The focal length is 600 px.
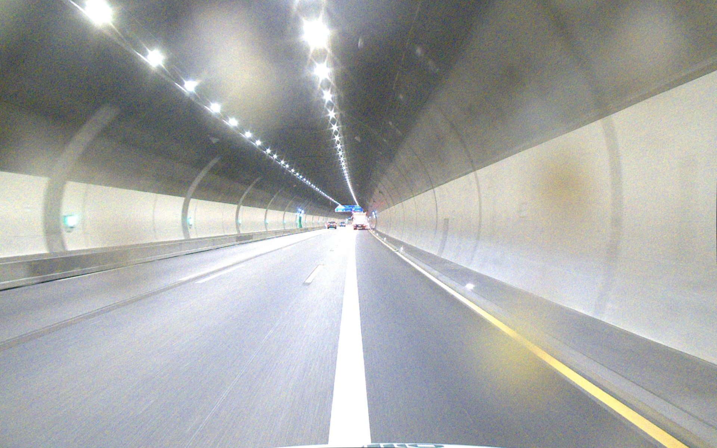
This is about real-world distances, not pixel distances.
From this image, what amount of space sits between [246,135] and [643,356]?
130ft

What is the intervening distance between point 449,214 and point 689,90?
60.3 ft

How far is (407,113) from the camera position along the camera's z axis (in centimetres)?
2383

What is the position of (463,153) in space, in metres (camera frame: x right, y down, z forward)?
(3.29, -2.12, 20.01)

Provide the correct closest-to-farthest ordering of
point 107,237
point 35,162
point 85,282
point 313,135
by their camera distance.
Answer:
point 85,282 → point 35,162 → point 107,237 → point 313,135

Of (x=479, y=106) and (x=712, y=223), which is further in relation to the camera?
(x=479, y=106)

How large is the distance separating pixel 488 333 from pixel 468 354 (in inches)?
59.0

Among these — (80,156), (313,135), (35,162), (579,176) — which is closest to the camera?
(579,176)

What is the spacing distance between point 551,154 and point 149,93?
2034 cm

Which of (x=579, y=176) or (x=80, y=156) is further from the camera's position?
(x=80, y=156)

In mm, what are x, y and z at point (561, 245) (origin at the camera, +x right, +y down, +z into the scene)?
(3790, 454, 11595)

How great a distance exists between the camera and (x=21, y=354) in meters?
6.66

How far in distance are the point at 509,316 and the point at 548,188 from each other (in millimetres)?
3959

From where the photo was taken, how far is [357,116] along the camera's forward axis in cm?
3308

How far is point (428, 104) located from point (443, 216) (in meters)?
7.98

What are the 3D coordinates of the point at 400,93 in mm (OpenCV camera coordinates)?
(1338, -4403, 22031)

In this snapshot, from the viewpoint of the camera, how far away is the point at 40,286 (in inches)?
507

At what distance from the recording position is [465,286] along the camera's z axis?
14.0m

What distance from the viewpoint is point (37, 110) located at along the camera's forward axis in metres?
20.9

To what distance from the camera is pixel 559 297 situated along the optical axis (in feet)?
36.0

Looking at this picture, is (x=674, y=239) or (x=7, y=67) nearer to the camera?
(x=674, y=239)

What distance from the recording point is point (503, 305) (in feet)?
35.6

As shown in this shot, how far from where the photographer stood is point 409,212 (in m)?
43.8
